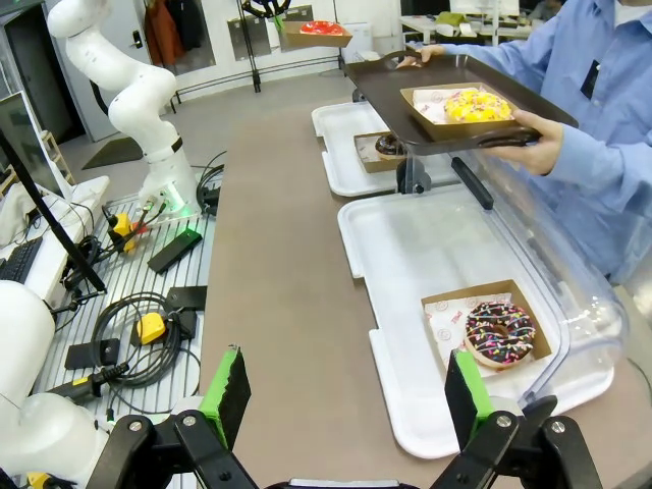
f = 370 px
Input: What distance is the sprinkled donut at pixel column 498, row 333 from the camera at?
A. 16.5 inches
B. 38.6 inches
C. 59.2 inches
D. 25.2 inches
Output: A.
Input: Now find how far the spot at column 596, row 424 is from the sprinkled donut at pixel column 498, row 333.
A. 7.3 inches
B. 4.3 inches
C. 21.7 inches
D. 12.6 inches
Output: A.
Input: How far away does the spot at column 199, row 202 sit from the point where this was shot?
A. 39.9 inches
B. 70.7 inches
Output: A.
